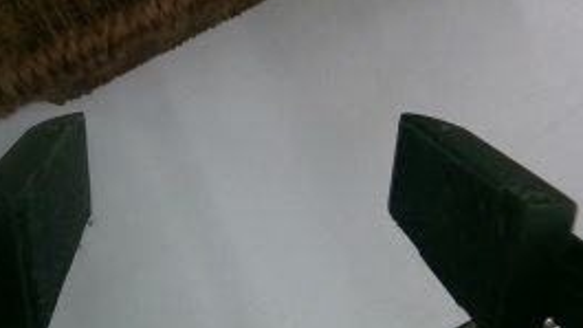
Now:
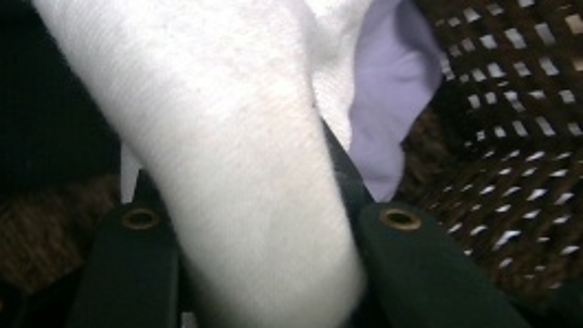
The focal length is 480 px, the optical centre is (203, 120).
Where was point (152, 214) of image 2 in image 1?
on the gripper
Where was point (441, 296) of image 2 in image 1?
on the gripper
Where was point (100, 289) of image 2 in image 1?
on the gripper
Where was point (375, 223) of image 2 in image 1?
on the gripper
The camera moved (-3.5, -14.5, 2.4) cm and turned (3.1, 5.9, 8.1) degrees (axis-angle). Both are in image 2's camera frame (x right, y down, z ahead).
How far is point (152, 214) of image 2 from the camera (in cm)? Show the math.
Match in image 1: it moves with the camera, so can't triangulate
Depth by eye ≈ 7.8 cm
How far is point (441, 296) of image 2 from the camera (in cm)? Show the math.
Match in image 1: it moves with the camera, so can't triangulate
Depth by eye ≈ 5.8 cm
